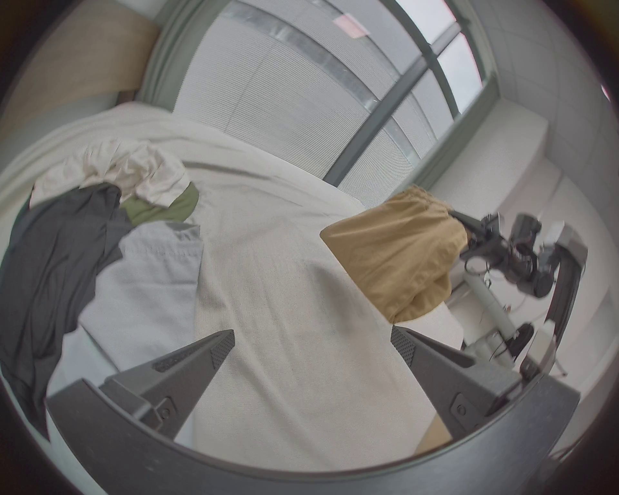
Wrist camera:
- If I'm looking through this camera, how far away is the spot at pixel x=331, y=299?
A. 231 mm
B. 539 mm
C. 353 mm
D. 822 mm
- C.
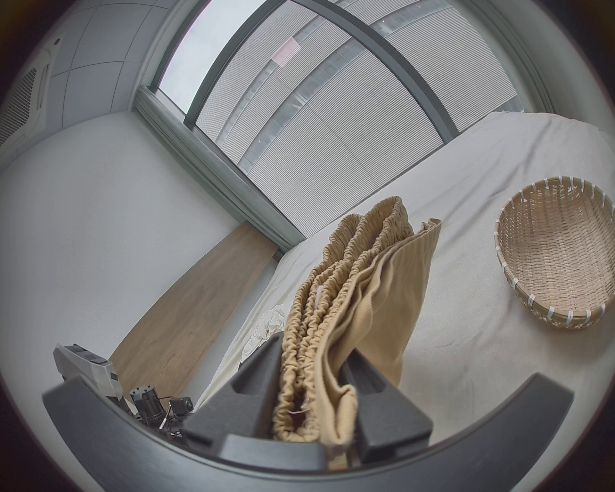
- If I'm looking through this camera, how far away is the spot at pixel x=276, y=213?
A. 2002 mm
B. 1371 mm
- B.
